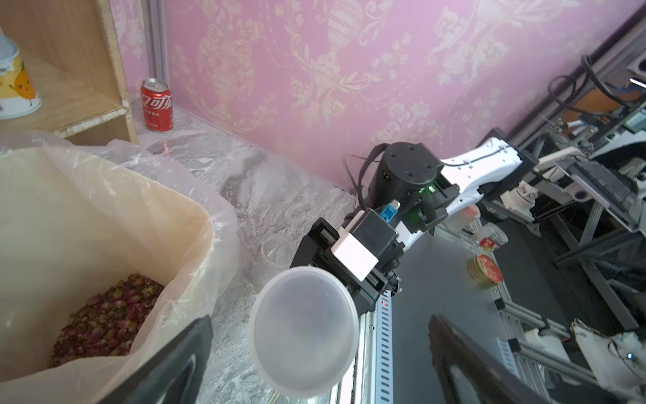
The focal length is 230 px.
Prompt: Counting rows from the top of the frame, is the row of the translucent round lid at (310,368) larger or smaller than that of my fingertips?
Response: Larger.

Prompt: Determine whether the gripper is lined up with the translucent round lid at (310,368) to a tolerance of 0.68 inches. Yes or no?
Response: No.

